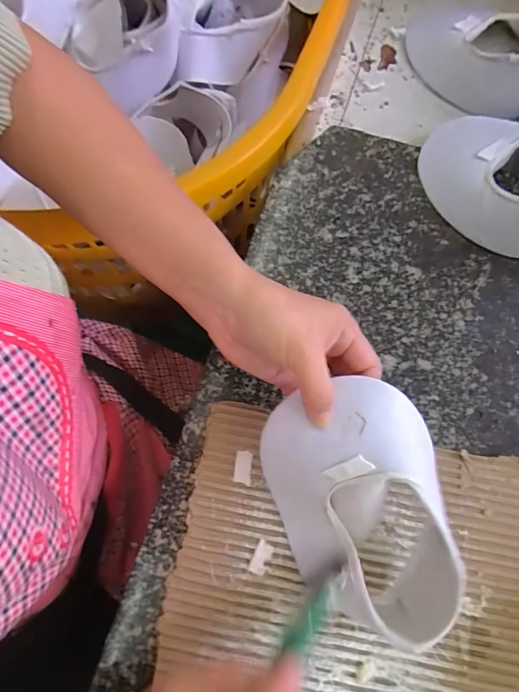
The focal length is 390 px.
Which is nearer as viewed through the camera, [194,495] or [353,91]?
[194,495]

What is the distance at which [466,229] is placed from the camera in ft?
1.174

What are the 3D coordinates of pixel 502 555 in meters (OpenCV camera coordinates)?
(0.182, 0.157, 0.256)

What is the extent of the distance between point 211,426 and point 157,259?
0.127 meters

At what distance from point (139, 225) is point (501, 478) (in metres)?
0.309

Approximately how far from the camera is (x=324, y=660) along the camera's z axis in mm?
237

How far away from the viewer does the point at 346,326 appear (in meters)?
0.244

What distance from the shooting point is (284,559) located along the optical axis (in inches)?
10.38

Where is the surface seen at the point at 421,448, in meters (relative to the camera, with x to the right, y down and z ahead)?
(0.101, 0.066, 0.228)

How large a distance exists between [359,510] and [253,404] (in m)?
0.117

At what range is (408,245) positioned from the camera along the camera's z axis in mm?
359

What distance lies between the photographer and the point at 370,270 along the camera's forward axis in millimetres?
352

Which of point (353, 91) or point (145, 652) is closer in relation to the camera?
point (145, 652)

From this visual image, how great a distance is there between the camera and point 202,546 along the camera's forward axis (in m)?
0.272

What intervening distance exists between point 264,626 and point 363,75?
1.725 ft

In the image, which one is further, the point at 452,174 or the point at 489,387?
the point at 452,174

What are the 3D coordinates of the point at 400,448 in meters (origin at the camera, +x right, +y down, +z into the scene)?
(0.086, 0.064, 0.225)

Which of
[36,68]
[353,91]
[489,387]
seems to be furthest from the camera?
[353,91]

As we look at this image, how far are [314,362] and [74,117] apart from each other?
0.195 meters

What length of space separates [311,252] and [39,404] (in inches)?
9.62

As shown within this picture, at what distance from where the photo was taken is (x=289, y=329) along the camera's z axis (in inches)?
8.64

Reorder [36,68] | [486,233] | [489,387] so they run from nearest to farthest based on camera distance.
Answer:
[36,68]
[489,387]
[486,233]

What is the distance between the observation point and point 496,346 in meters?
0.322
